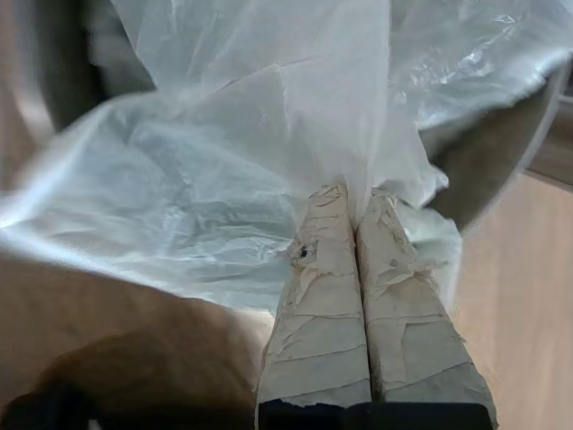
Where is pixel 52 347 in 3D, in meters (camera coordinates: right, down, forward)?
(-0.264, 0.151, 0.500)

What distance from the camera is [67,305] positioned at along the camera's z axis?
484mm

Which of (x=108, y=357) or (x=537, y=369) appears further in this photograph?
(x=537, y=369)

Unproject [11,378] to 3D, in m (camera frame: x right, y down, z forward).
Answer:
(-0.311, 0.186, 0.502)

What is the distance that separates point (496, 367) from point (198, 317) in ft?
1.714

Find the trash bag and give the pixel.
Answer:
[185,183]

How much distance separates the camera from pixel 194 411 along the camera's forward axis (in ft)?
1.893

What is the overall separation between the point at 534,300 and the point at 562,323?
9.7cm

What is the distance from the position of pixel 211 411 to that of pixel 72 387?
0.182 meters

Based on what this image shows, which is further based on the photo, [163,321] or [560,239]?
[560,239]

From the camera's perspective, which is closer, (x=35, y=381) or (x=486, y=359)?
(x=35, y=381)

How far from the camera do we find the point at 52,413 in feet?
1.458

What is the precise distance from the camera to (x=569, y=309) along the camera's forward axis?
0.701 m

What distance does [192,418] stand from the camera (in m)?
0.565

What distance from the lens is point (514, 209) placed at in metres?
0.590

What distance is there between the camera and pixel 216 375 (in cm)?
57.3

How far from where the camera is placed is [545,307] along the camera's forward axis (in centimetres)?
68.4

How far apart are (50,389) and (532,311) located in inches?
27.38
